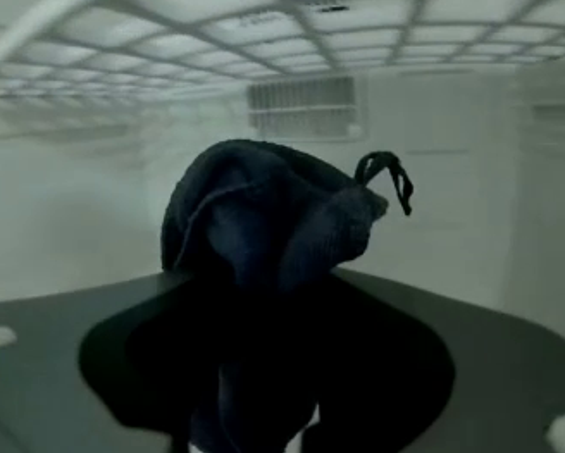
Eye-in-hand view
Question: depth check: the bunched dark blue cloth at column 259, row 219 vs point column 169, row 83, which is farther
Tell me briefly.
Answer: My answer is point column 169, row 83.

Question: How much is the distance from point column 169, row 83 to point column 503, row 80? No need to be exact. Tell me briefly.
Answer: I get 0.25 m.

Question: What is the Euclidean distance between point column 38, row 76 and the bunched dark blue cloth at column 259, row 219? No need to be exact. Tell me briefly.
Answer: Roughly 0.14 m.

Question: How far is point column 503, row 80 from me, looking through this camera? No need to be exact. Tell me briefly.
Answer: Estimated at 0.14 m.

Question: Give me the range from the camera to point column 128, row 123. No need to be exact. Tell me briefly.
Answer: Approximately 0.22 m.

